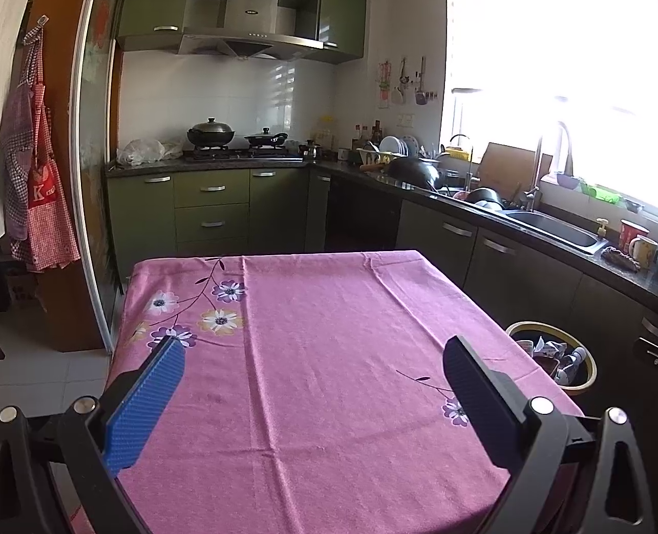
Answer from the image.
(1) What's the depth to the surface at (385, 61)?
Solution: 187.7 centimeters, roughly.
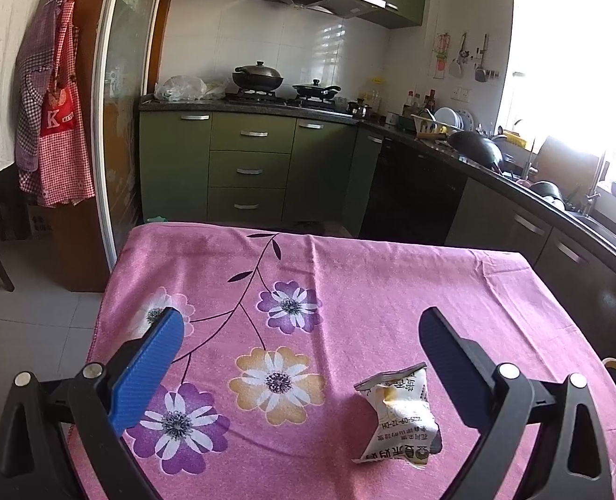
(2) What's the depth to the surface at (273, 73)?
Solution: 148.5 centimeters, roughly.
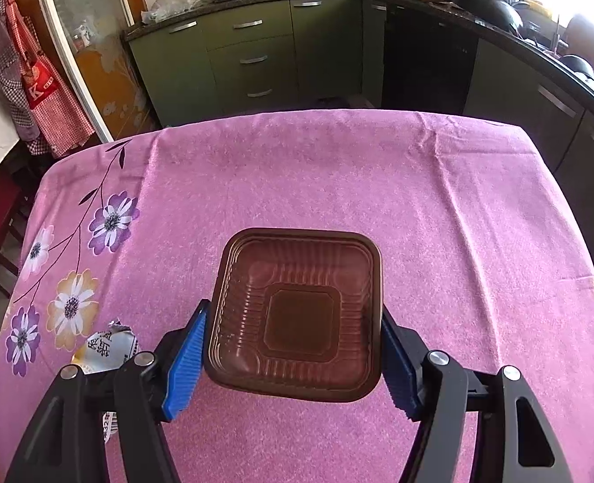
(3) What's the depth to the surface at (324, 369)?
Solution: 9.3 centimeters, roughly.
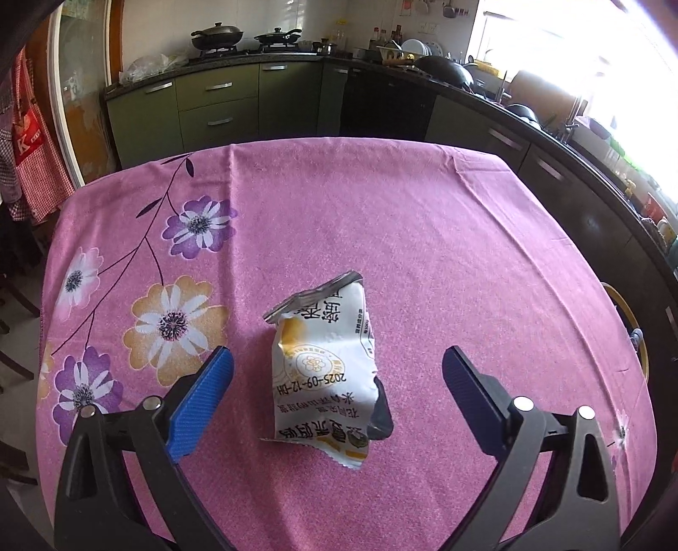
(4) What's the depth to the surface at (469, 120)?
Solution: 66.9 centimeters, roughly.
